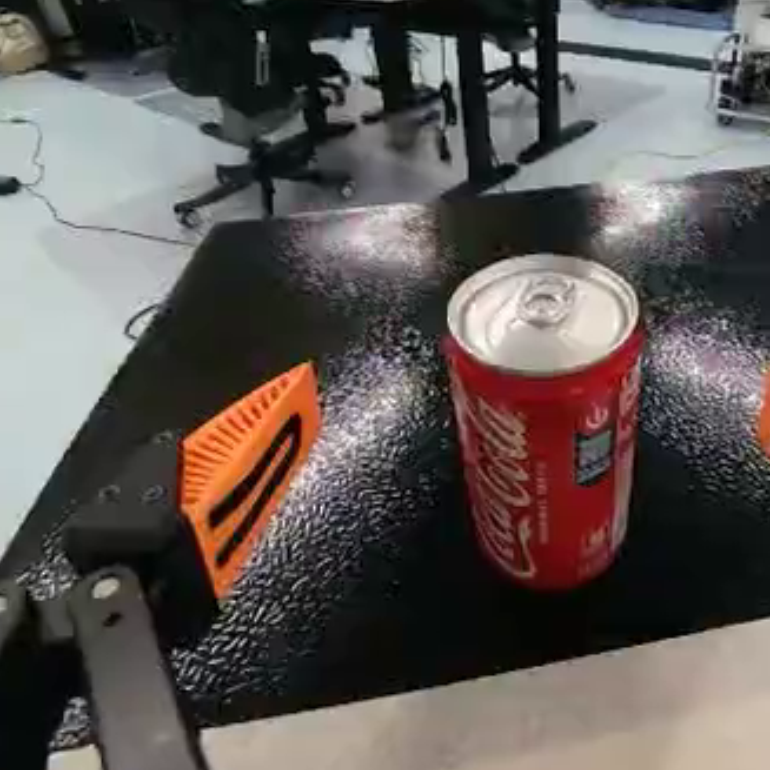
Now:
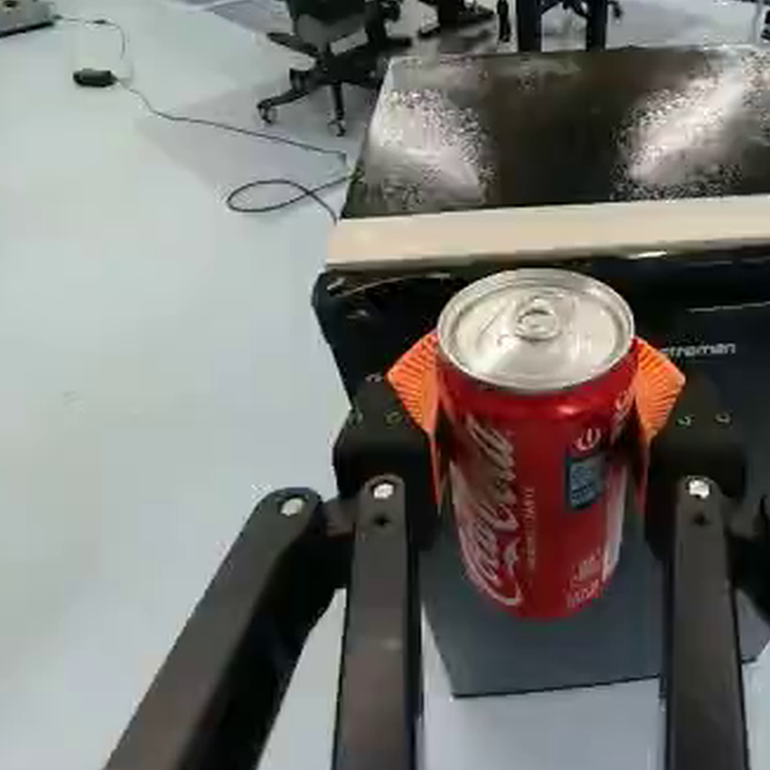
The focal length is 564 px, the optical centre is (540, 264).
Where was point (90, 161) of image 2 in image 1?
out of view
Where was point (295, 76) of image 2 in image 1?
[223, 172]
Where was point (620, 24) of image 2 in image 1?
[573, 98]
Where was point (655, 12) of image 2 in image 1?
[608, 85]
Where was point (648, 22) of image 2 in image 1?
[601, 95]
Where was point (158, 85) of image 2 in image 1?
[68, 190]
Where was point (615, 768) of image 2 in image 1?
out of view
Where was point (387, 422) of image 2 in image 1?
moved
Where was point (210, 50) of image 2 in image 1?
[136, 146]
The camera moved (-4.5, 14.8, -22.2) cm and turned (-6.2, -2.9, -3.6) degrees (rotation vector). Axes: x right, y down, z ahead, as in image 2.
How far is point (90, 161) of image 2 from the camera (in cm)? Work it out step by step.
In image 1: out of view, so can't triangulate
Estimated depth: about 209.1 cm
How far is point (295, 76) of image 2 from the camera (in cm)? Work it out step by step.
In image 1: (223, 172)
Lens distortion: small
Without the rotation = (223, 172) rotated by (6.2, 2.9, 3.6) degrees = (260, 92)
Shift in x = 260 - 295 = -35 px
Pixels from centre = 260 - 540 = -280 px
Depth = (focal length * move right - pixels from centre * move ahead) / shift = (564 * (-4.5) - (-280) * (-22.2)) / (-35) = (-2538 - 6216) / (-35) = -8754 / (-35) = 250.1 cm
